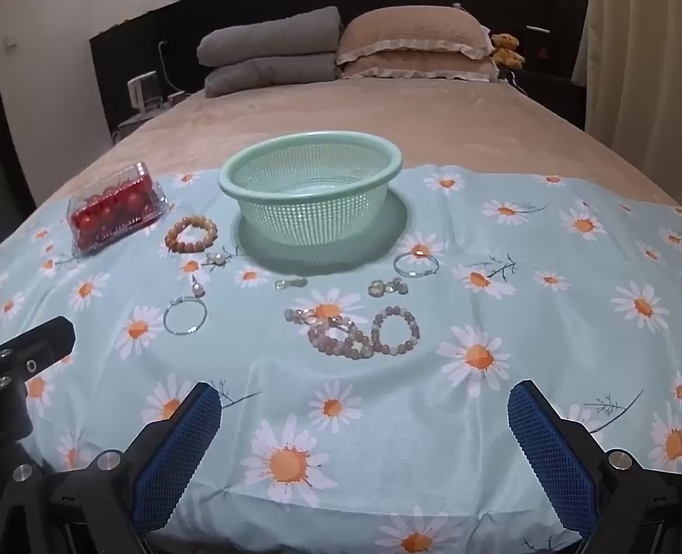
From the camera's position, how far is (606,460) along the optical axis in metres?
0.06

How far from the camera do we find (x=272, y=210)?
33.7 cm

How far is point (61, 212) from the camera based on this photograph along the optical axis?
1.935 ft

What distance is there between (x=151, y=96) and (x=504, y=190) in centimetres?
194.8

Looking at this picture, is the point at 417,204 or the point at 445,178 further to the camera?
the point at 445,178

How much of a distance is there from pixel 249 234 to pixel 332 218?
12.2 centimetres

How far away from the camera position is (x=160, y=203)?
0.49 meters

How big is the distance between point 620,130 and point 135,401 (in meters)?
1.78

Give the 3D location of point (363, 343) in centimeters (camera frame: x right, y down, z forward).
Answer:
(1.8, 5.3, 28.0)

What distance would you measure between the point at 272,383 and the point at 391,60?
150.5 cm

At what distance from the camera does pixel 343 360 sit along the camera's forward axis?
10.65 inches

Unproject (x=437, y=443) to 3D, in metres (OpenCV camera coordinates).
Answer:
(0.064, 0.112, 0.216)

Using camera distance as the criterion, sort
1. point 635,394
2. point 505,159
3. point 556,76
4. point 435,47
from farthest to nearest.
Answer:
point 556,76 > point 435,47 > point 505,159 > point 635,394

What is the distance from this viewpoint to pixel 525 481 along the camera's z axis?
0.18 m

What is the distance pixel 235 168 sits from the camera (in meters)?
0.41

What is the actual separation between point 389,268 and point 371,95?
84.7cm

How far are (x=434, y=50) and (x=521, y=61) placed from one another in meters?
0.57

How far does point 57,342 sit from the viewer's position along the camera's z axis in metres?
0.12

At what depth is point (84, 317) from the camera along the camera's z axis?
32.7cm

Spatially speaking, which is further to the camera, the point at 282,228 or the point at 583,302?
the point at 282,228

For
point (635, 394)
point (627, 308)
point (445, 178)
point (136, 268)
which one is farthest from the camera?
point (445, 178)

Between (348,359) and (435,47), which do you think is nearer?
(348,359)

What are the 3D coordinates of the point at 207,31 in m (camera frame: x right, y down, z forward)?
(-0.772, -1.385, 1.564)
